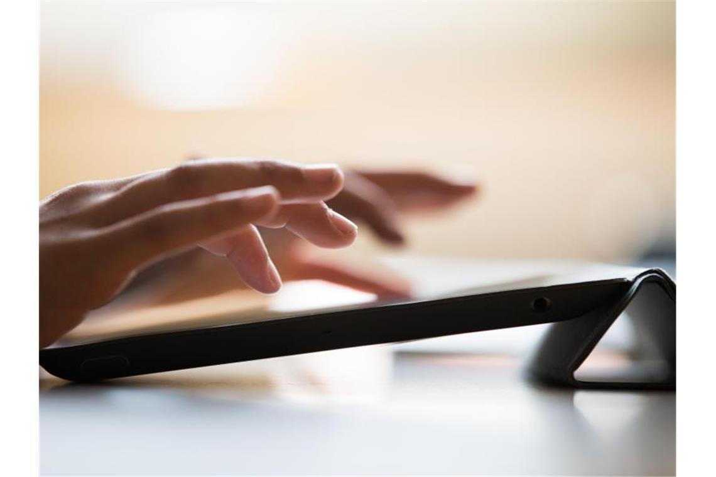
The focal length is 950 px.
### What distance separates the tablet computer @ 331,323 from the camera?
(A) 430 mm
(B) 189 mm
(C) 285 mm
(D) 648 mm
C

